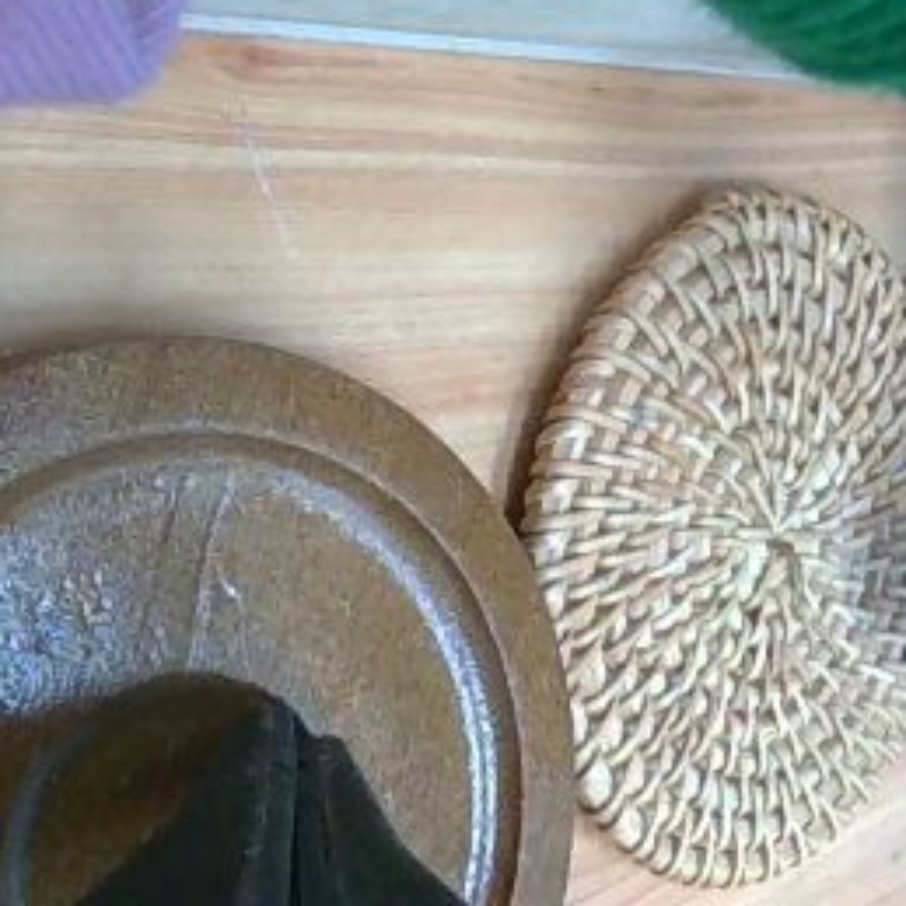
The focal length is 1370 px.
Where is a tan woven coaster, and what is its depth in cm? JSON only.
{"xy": [746, 456], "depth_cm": 19.0}
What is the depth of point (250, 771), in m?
0.124
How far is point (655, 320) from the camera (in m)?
0.180
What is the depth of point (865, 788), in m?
0.215
